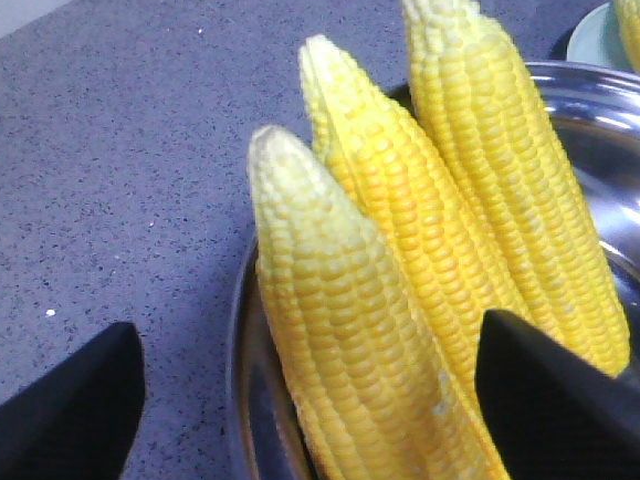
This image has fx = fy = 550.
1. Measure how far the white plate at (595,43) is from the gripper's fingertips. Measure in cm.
About 40.0 cm straight-line.
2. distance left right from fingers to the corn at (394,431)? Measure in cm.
Something like 2.4 cm right.
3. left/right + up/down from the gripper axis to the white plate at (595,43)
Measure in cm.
You'd move 22.3 cm right and 3.9 cm up.
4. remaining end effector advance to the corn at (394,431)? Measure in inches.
0.6 in ahead.
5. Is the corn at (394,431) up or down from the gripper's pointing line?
It's down.
